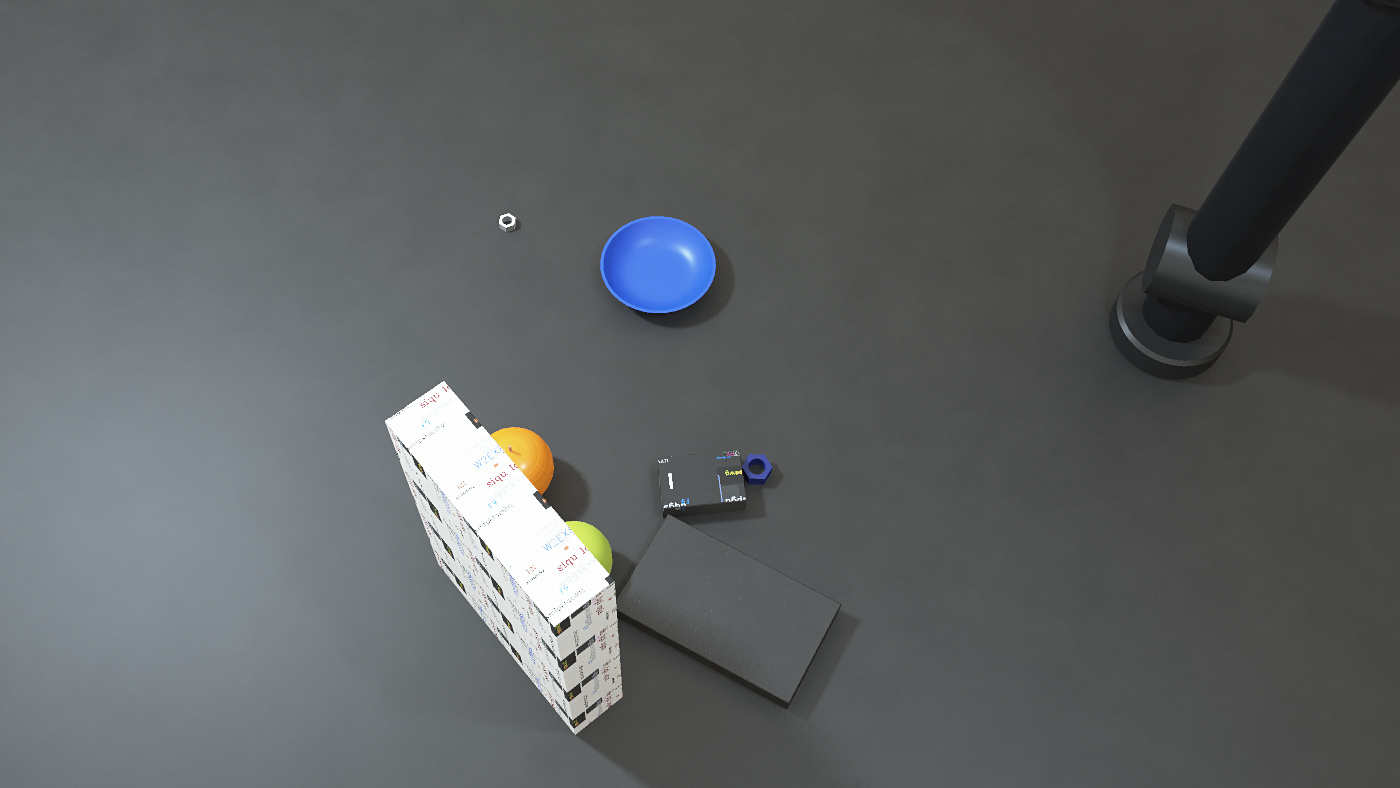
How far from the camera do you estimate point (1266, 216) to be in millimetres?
1170

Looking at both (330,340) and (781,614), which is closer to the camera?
(781,614)

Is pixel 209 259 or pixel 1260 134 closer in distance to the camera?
pixel 1260 134

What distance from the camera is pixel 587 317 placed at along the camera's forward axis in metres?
1.42

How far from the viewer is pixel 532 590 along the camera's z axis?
97.2 centimetres

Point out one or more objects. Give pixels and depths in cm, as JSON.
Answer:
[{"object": "box", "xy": [727, 610], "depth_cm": 125.6}, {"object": "bowl", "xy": [658, 264], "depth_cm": 144.8}]

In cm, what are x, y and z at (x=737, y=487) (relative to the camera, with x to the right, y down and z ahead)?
(3.5, 8.8, 131.0)

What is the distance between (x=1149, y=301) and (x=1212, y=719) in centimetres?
40.6

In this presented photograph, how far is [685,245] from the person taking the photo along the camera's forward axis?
145.3cm

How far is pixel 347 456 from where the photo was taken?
4.393 ft

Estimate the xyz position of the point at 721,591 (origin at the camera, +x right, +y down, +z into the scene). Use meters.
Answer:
(0.019, 0.179, 1.264)

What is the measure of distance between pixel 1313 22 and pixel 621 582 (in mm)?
1059

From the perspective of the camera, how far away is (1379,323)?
4.741ft

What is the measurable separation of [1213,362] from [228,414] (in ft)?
3.20

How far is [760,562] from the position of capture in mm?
1278

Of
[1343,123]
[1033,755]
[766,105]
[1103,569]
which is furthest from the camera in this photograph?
[766,105]

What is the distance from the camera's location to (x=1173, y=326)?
1366 millimetres

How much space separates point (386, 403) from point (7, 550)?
0.37 meters
